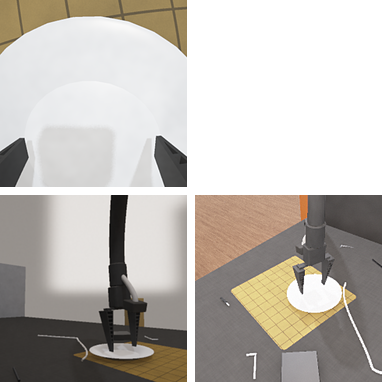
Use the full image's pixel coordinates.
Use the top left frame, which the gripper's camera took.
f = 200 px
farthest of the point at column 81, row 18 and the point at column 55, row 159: the point at column 55, row 159
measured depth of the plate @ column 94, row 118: 12.6 centimeters
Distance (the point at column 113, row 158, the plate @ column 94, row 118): 3.3 centimeters
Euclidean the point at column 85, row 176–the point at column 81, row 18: 10.8 centimeters
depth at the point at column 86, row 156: 13.3 centimeters
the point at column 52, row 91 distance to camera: 12.4 centimeters
